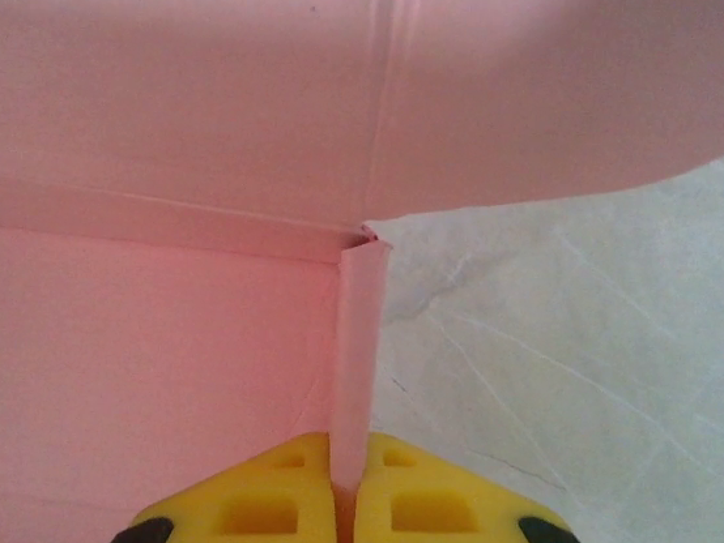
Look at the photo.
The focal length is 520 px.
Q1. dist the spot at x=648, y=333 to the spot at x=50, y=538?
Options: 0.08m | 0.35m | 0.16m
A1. 0.16m

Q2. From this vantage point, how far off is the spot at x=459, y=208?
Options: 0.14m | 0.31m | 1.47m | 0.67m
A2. 0.14m

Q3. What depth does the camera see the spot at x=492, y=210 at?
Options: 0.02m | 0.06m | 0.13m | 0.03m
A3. 0.13m

